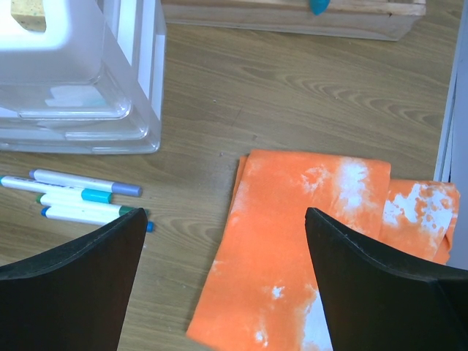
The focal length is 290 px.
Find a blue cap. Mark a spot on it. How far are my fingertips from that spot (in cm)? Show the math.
Where the fingertips would meet: pixel (224, 215), depth ~ 14.9 cm
Blue cap: pixel (88, 194), depth ~ 32.1 cm
Forward = object depth - fingertip depth = 32.1 - 14.9 = 17.2 cm
Right of the fingertips ~ -16.0 cm
Down from the fingertips ~ 0.0 cm
Distance = sqrt(forward**2 + right**2 + down**2) = sqrt(17.2**2 + (-16.0)**2 + 0.0**2) = 23.5 cm
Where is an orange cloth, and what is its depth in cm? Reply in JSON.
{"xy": [260, 303], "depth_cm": 31.6}
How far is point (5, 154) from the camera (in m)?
0.327
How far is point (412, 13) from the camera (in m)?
0.342
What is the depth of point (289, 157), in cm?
32.6
